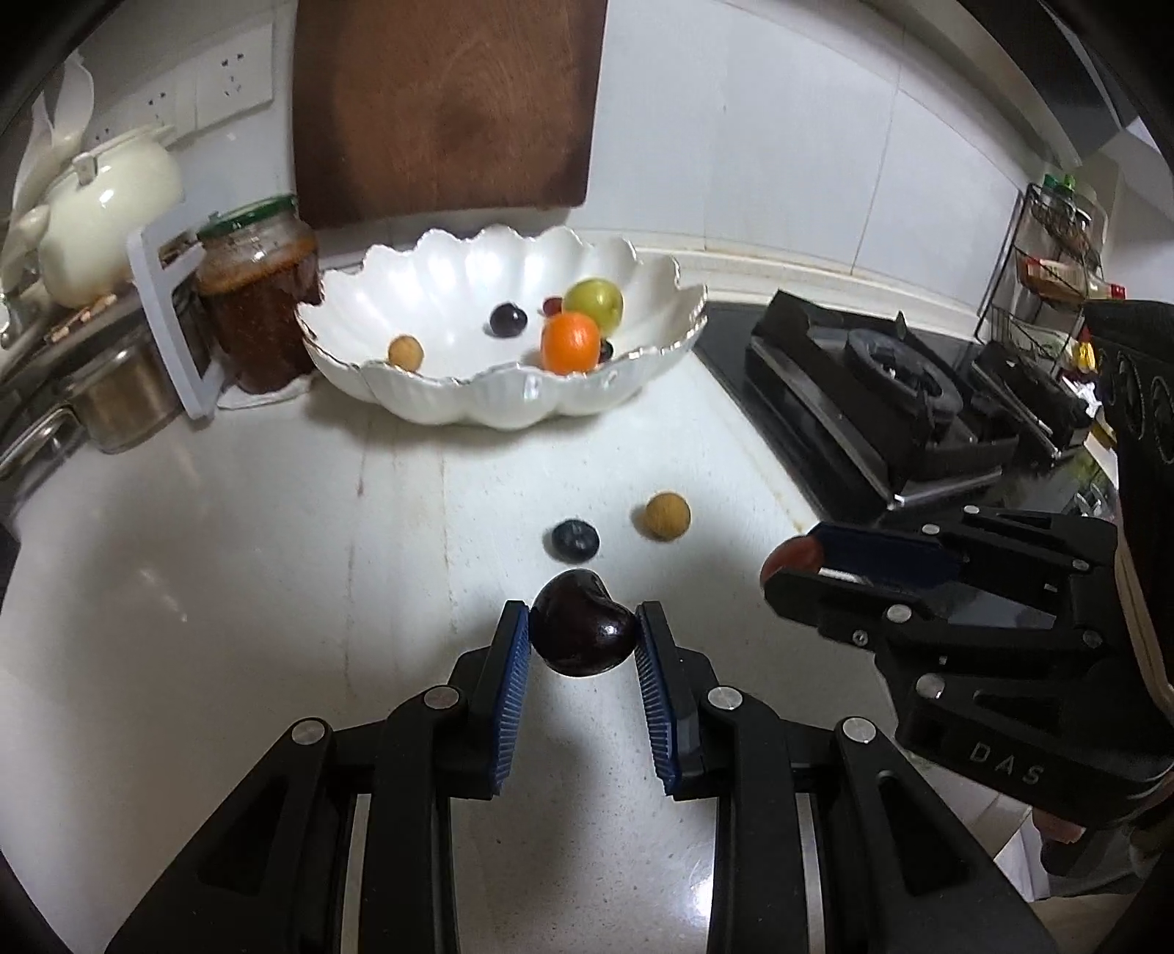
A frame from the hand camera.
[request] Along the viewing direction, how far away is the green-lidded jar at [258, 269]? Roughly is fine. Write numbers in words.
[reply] two hundred nineteen millimetres
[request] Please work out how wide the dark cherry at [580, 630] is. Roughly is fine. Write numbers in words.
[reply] twenty-eight millimetres
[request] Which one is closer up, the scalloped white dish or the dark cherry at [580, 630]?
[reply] the dark cherry
